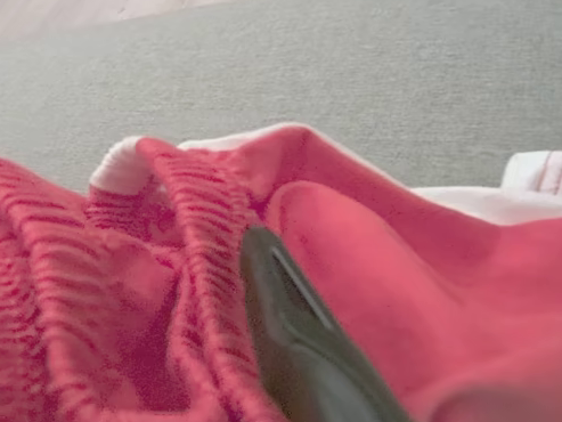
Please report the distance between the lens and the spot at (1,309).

7.2cm

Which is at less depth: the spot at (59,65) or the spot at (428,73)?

The spot at (428,73)

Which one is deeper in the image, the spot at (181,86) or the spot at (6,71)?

The spot at (6,71)

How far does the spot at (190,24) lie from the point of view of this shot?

40.0cm

